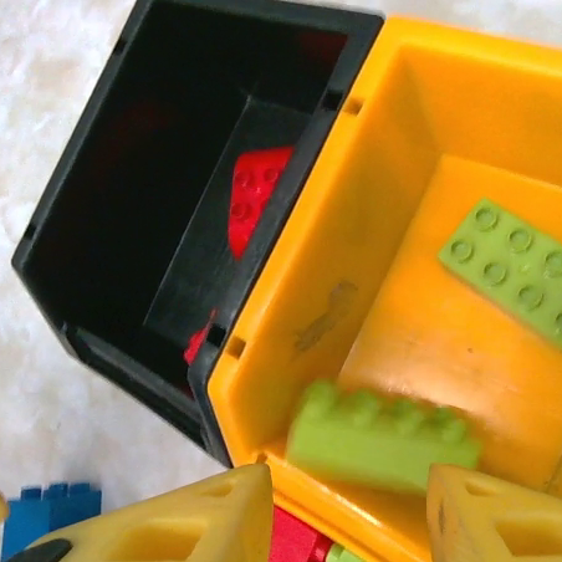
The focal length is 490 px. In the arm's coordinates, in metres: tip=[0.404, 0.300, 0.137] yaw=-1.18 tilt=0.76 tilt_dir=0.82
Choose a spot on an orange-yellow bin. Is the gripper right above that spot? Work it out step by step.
Orange-yellow bin: at (297, 299)
Where the gripper would land: (438, 456)
Gap right in the picture ≈ -0.041 m
Gap up in the picture ≈ 0.054 m
Picture right, in the arm's axes = (cos(yaw), sin(yaw)) = (cos(-1.18), sin(-1.18)) = (0.381, -0.925)
Picture up, in the arm's axes = (-sin(yaw), cos(yaw)) = (0.925, 0.381)
Move = gap right · picture right + gap up · picture up = -0.041 · (0.381, -0.925) + 0.054 · (0.925, 0.381) = (0.034, 0.058) m
New position = tip + move = (0.404, 0.300) + (0.034, 0.058) = (0.438, 0.358) m
Length of the move = √(0.034² + 0.058²) = 0.067 m
Lined up (within 0.02 m)? 0.067 ≥ 0.02, so no
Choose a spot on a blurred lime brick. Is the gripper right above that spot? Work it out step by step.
Blurred lime brick: at (378, 435)
Where the gripper would land: (438, 456)
Gap right in the picture ≈ -0.021 m
Gap up in the picture ≈ 0.007 m
Picture right, in the arm's axes = (cos(yaw), sin(yaw)) = (cos(-1.18), sin(-1.18)) = (0.381, -0.925)
Picture up, in the arm's axes = (-sin(yaw), cos(yaw)) = (0.925, 0.381)
Move = gap right · picture right + gap up · picture up = -0.021 · (0.381, -0.925) + 0.007 · (0.925, 0.381) = (-0.002, 0.022) m
New position = tip + move = (0.404, 0.300) + (-0.002, 0.022) = (0.402, 0.322) m
Length of the move = √((-0.002)² + 0.022²) = 0.022 m
Lined up (within 0.02 m)? 0.022 ≥ 0.02, so no
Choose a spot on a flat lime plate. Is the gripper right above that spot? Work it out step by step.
Flat lime plate: at (530, 274)
Where the gripper would land: (438, 456)
Gap right in the picture ≈ 0.035 m
Gap up in the picture ≈ 0.067 m
Picture right, in the arm's axes = (cos(yaw), sin(yaw)) = (cos(-1.18), sin(-1.18)) = (0.381, -0.925)
Picture up, in the arm's axes = (-sin(yaw), cos(yaw)) = (0.925, 0.381)
Move = gap right · picture right + gap up · picture up = 0.035 · (0.381, -0.925) + 0.067 · (0.925, 0.381) = (0.075, -0.007) m
New position = tip + move = (0.404, 0.300) + (0.075, -0.007) = (0.479, 0.293) m
Length of the move = √(0.075² + (-0.007)²) = 0.075 m
Lined up (within 0.02 m)? 0.075 ≥ 0.02, so no
